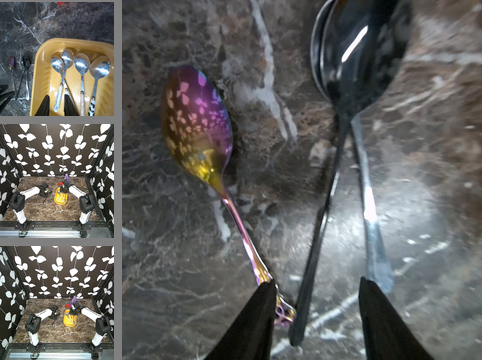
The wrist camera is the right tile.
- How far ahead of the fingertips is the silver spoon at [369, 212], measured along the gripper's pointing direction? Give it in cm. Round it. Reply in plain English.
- The silver spoon at [369, 212] lies ahead of the gripper tips, along the gripper axis, by 4 cm.
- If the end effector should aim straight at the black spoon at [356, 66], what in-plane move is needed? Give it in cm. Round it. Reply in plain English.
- The sideways and vertical offset from the gripper's axis to the black spoon at [356, 66] is 2 cm to the right and 9 cm up.
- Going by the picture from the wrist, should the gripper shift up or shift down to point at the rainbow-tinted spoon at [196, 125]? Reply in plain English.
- To point right at the rainbow-tinted spoon at [196, 125], the image-frame shift for the gripper is up.
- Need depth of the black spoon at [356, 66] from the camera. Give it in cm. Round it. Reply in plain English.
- The black spoon at [356, 66] lies at roughly 9 cm from the camera.
